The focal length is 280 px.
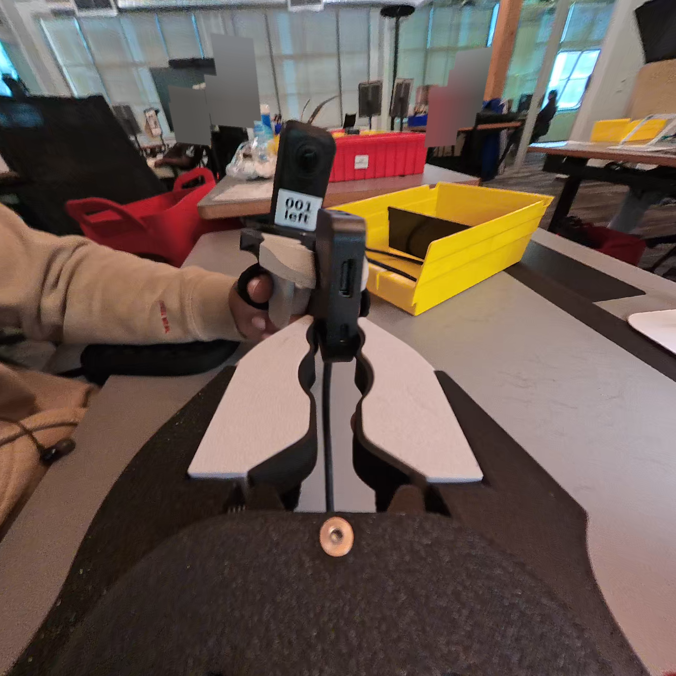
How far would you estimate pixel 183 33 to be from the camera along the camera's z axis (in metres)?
5.00

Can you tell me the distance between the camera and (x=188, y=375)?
309 mm

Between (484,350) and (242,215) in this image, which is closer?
(484,350)

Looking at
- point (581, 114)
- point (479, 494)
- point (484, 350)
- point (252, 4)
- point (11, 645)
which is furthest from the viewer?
point (252, 4)

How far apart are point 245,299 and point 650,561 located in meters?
0.30

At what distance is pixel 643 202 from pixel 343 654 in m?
2.62

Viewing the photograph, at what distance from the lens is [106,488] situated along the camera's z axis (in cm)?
21.6

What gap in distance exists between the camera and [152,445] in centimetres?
6.8

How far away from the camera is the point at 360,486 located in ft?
0.68

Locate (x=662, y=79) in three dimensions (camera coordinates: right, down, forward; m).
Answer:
(1.512, -1.205, 1.322)

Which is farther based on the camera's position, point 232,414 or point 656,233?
point 656,233

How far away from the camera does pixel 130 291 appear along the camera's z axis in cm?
30.1

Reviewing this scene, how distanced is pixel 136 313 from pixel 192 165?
4.03 metres

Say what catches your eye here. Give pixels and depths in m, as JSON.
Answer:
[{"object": "switch", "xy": [344, 278], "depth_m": 0.111}, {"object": "red basket", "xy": [146, 223], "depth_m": 0.692}, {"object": "table", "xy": [530, 384], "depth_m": 0.274}, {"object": "yellow bin", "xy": [457, 237], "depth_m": 0.328}]

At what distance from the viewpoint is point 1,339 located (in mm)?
1299

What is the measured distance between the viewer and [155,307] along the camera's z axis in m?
0.31

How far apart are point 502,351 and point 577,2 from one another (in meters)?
6.65

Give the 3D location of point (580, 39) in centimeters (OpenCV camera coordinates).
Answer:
(347.8, -427.6, 406.9)
